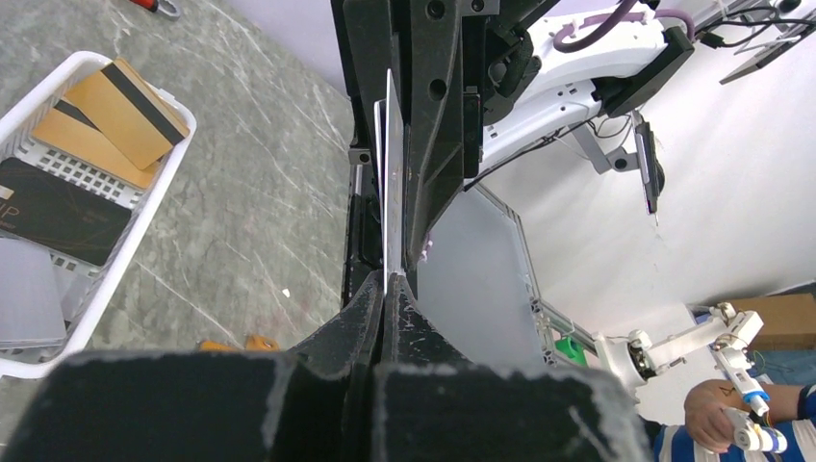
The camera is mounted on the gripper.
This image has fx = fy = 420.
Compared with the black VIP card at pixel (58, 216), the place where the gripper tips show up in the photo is lower.
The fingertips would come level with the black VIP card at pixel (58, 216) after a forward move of 4.7 inches.
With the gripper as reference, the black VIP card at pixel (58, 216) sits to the left.
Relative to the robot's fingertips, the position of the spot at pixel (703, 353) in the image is lower.
